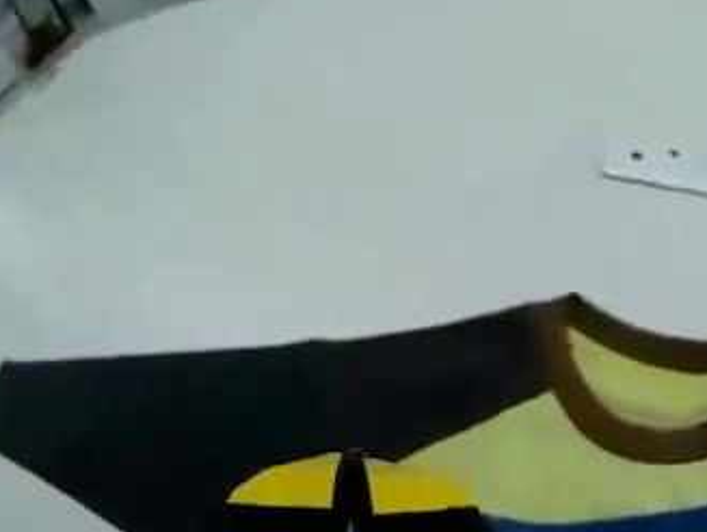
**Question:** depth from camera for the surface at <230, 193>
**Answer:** 392 millimetres

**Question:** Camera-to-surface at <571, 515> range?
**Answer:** 167 millimetres

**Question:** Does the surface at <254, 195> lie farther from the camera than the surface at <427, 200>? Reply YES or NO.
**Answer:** YES

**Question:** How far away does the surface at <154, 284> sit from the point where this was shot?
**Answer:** 346 millimetres

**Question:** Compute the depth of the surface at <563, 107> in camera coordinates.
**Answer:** 343 millimetres

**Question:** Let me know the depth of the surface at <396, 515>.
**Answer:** 80 millimetres

